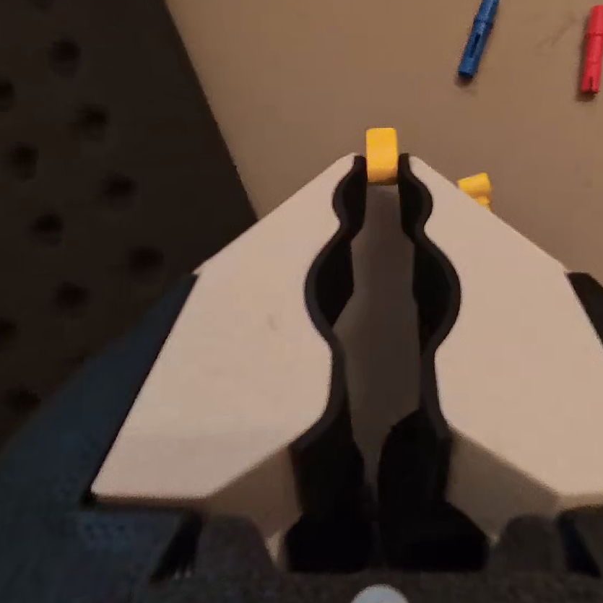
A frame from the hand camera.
Q: Distance of the spot at pixel 536,87 from the lens, in cm? A rough figure will do.
A: 15 centimetres
Q: Find the distance between the spot at pixel 460,164 and the camera. (in cm) A rough figure will do.
A: 16 centimetres
Q: What's the camera's distance to the spot at pixel 547,209, in cm? A rough figure will do.
A: 15 centimetres
Q: How far back from the lens is the spot at pixel 477,242, in cm? A rough figure will do.
A: 10 centimetres
Q: What's the camera depth reading for the spot at pixel 310,214, in cm? A rough figure will do.
A: 11 centimetres
Q: How far does the spot at pixel 230,214 lie from the point of view of this shot, in cm? A rough figure will do.
A: 17 centimetres
